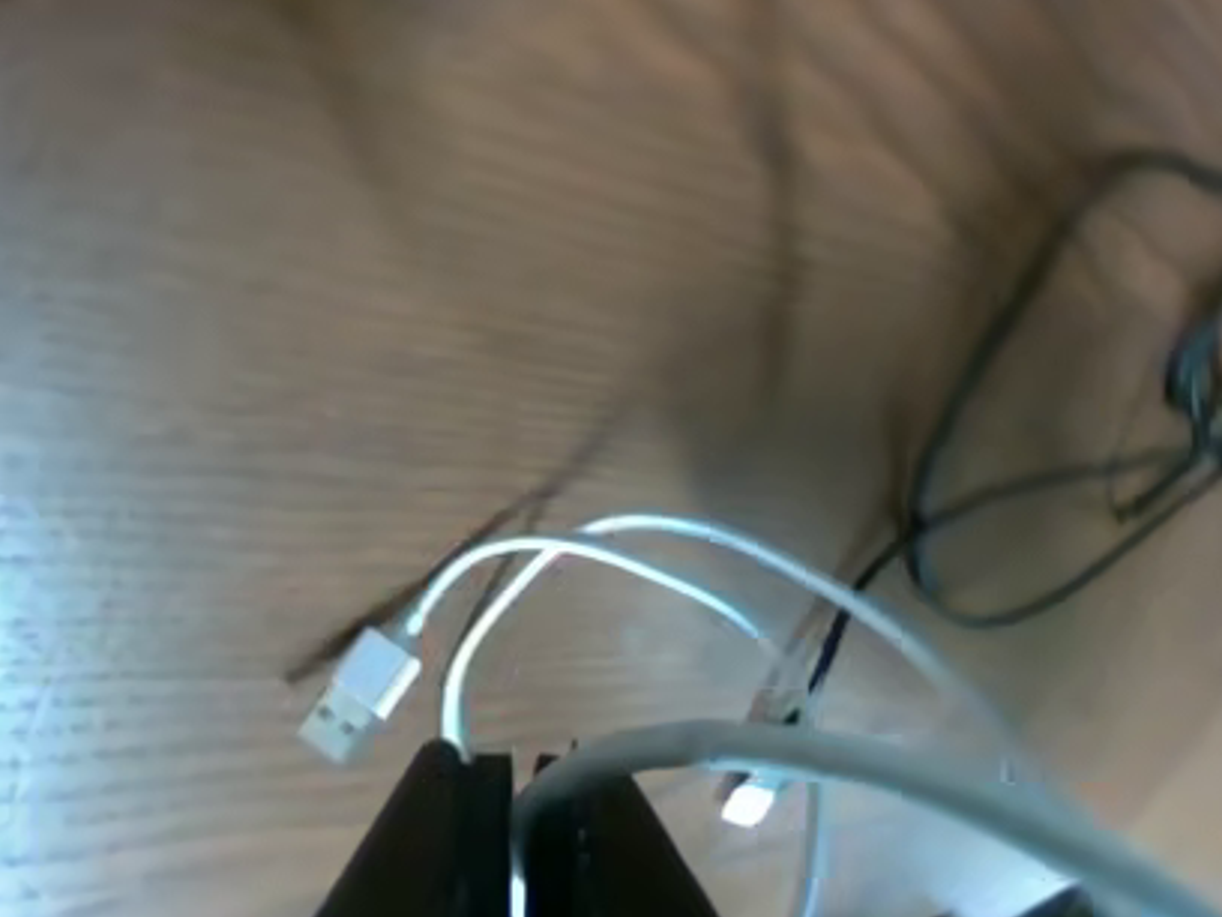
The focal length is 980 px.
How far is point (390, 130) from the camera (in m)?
0.153
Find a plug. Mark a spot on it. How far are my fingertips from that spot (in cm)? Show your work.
Where the fingertips would meet: at (515, 803), depth ≈ 9.5 cm
Plug: at (375, 672), depth ≈ 20.9 cm
Ahead = object depth − fingertip depth = 20.9 − 9.5 = 11.4 cm
Right of the fingertips ≈ -3.1 cm
Down from the fingertips ≈ 1.2 cm
Total distance = √(ahead² + right² + down²) = √(11.4² + (-3.1)² + 1.2²) = 11.9 cm
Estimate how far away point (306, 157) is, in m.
0.147
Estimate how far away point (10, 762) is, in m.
0.169
